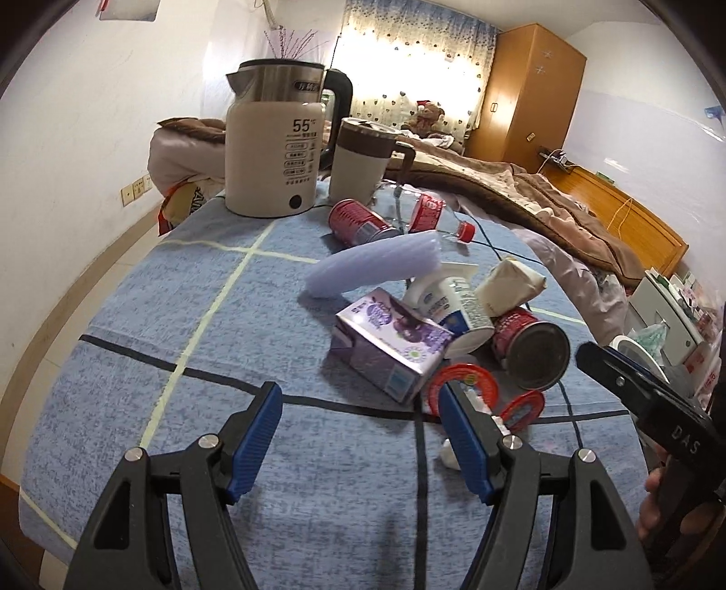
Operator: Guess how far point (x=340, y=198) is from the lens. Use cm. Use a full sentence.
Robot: The range from the camera to point (x=340, y=198) is 39.1cm.
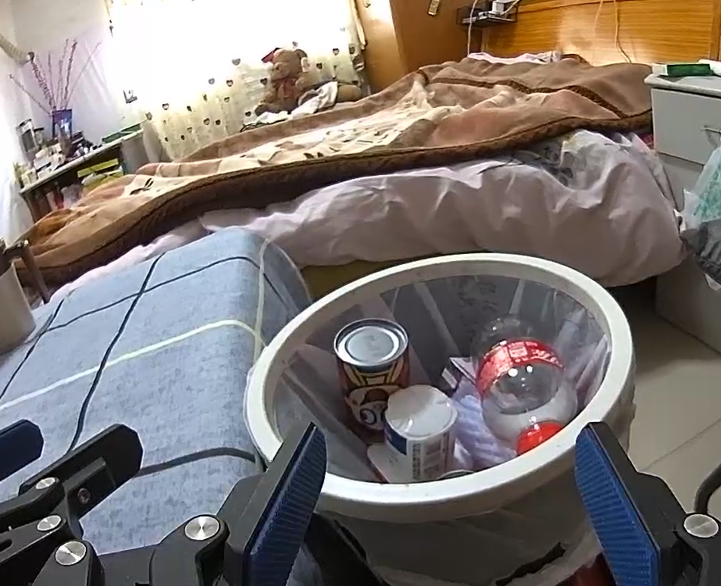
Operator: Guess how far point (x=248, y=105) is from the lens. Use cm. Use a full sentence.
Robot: The range from the camera to point (x=248, y=105) is 267.4cm.
